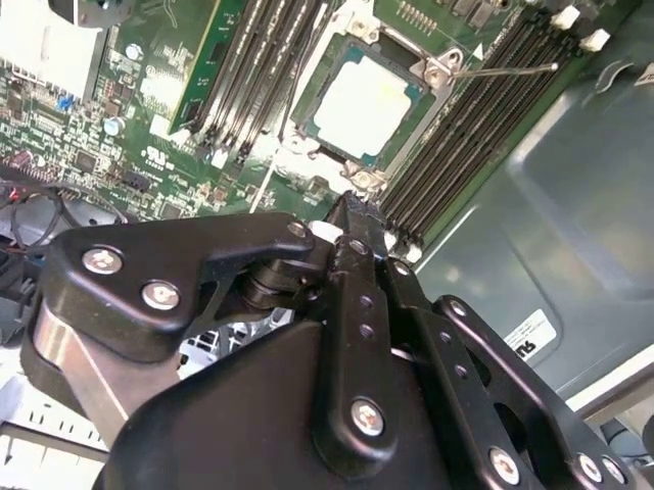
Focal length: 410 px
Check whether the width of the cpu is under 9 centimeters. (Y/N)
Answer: Y.
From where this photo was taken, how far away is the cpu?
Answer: The cpu sits about 21.9 centimeters away.
